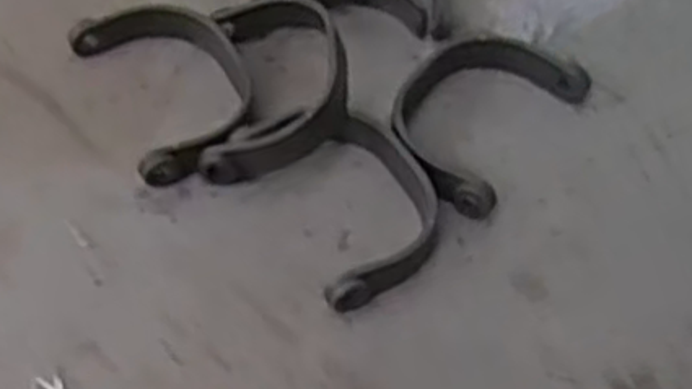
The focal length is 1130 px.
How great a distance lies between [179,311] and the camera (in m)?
0.352

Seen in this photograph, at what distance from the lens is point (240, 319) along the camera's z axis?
351 millimetres

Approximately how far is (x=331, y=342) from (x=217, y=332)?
3.5cm

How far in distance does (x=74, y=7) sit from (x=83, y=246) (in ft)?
0.377

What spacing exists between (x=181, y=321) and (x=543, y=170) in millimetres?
138

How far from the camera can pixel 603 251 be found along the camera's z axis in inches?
14.87

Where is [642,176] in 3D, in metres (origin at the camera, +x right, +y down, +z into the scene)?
(0.102, -0.006, 0.402)

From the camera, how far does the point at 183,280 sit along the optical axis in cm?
35.9

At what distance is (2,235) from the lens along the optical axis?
1.195ft

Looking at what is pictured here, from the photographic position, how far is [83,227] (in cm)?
36.9

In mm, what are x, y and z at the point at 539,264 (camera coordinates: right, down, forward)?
(63, 23, 374)

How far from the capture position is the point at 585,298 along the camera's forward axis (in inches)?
14.43

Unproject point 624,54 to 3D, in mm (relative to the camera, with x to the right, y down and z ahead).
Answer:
(104, -52, 436)

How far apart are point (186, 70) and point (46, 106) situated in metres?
0.053

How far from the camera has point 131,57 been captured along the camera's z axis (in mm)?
420

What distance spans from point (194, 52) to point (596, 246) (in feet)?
0.531

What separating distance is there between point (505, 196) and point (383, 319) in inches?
2.65

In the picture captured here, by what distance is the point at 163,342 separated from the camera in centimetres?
34.4
